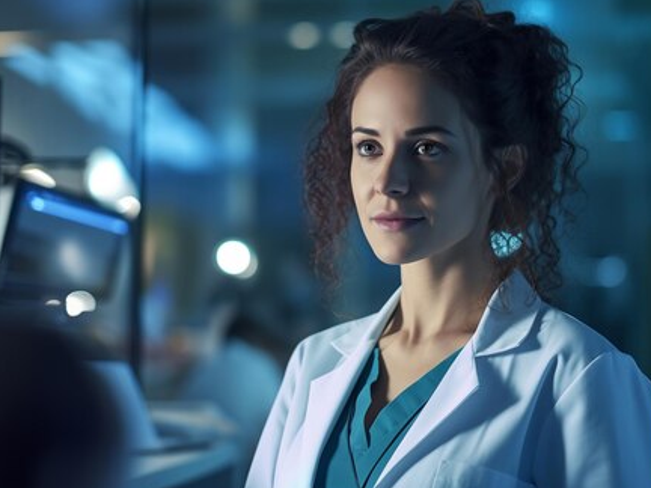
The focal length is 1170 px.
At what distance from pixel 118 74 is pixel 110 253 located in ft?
9.24

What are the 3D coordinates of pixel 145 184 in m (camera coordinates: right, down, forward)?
(-0.64, -0.21, 4.22)

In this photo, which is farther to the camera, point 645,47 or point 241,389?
point 645,47

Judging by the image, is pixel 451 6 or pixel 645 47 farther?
pixel 645 47

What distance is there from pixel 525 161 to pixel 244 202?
10.7 m

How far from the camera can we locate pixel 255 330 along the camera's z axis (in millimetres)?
5230

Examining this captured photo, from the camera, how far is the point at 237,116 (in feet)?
41.0

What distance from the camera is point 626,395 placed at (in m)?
1.56

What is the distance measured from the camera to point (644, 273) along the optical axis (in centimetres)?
1065

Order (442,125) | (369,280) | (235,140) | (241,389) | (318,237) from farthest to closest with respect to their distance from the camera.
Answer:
(235,140) > (369,280) > (241,389) > (318,237) > (442,125)

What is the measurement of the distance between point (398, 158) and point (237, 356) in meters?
3.45

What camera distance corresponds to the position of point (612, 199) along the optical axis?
35.9ft

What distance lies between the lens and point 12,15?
4365 millimetres

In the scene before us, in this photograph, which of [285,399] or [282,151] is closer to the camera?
[285,399]

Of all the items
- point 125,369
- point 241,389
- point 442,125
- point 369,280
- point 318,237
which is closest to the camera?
point 442,125

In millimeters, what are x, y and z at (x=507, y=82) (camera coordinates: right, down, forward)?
(284, -253, 1822)

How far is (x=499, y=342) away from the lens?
1.72 meters

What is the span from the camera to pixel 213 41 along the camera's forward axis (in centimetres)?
1213

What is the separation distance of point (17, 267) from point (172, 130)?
10652 mm

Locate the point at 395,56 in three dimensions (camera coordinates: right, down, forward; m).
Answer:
(0.11, -0.29, 1.83)

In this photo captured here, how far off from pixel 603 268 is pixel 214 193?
4.26 meters

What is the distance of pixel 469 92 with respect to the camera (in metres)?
1.79

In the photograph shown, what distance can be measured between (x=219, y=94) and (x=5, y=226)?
9.73 m
